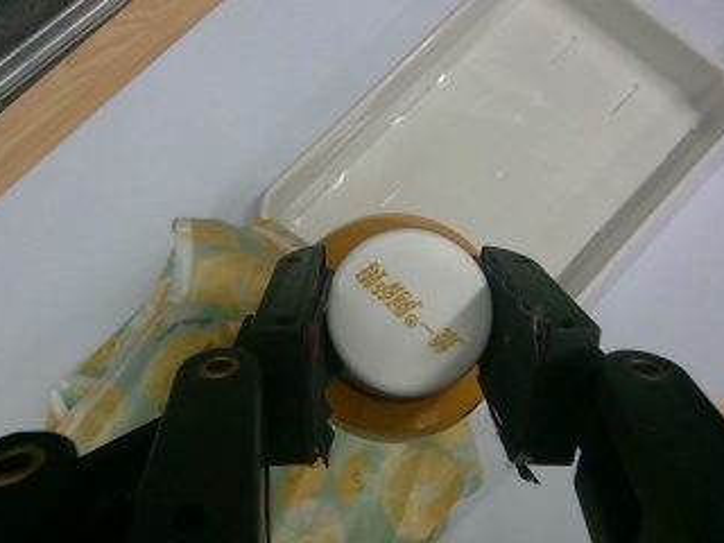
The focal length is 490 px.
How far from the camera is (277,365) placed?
7.8 cm

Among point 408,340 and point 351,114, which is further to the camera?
point 351,114

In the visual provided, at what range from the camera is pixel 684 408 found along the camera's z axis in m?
0.064

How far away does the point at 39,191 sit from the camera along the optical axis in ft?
1.245

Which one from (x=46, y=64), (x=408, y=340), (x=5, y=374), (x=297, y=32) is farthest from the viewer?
(x=46, y=64)

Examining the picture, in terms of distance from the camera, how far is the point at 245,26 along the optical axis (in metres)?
0.404

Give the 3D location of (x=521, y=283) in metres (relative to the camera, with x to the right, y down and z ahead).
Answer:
(0.030, 0.002, 0.091)

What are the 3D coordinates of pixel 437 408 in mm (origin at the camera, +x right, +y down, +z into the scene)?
(17, 31, 111)

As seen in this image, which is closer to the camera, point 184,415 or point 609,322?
point 184,415

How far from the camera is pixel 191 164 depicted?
0.384 metres

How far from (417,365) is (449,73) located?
35.6cm

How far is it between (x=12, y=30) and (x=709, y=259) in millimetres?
1372

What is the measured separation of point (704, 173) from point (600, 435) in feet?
1.312

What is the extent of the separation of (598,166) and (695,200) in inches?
3.08

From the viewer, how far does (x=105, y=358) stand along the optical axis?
34.3 centimetres

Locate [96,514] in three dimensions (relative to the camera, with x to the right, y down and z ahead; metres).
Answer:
(-0.033, 0.030, 0.060)

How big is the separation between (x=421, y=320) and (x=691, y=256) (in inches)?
14.32

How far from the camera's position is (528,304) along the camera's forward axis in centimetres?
8.3

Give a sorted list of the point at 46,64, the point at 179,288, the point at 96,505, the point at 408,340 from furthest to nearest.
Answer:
the point at 46,64 > the point at 179,288 > the point at 408,340 > the point at 96,505

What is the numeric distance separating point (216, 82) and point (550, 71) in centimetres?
27.0

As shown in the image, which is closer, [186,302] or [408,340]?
[408,340]

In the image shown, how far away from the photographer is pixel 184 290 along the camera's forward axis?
0.222m

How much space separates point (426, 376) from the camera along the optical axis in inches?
3.64
